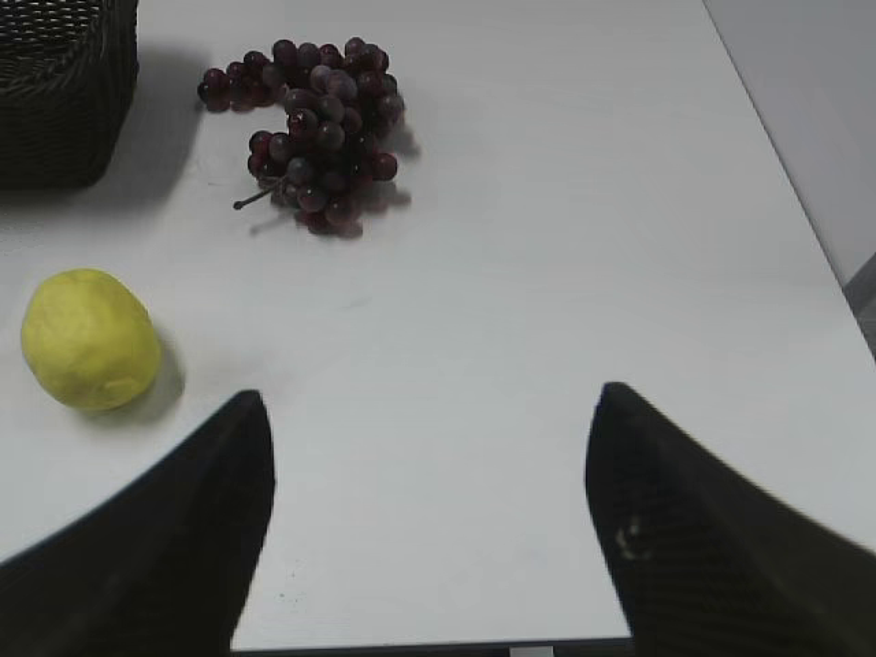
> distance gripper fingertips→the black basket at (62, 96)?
about 0.368m
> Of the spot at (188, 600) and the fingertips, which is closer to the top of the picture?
the fingertips
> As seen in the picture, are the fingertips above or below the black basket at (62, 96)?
below
